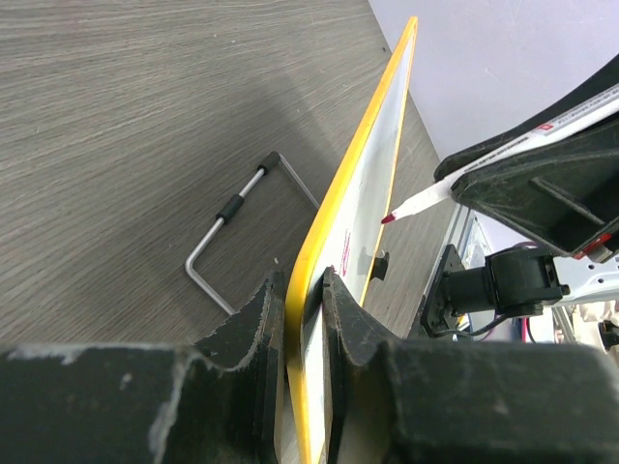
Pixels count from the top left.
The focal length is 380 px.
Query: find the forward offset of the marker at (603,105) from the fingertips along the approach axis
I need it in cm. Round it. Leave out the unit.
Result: 6
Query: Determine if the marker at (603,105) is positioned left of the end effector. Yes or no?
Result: No
